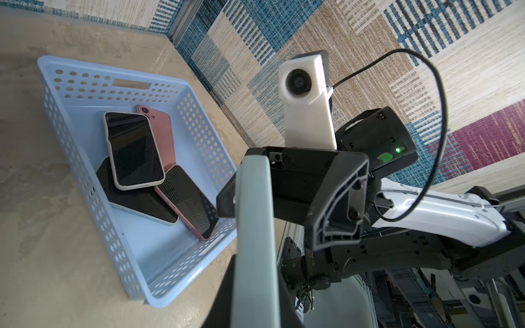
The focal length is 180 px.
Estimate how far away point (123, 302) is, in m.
0.24
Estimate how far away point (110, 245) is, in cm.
24.5
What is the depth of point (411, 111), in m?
0.50
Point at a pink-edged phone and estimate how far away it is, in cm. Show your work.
Position in the image: (159, 119)
Endpoints: (149, 107), (175, 161)
Apparent span = sqrt((175 - 149)**2 + (161 - 107)**2) = 60 px
True span ~ 12.5 cm
Distance from the camera = focal length * true span / apparent span = 180 * 12.5 / 60 = 37.5 cm
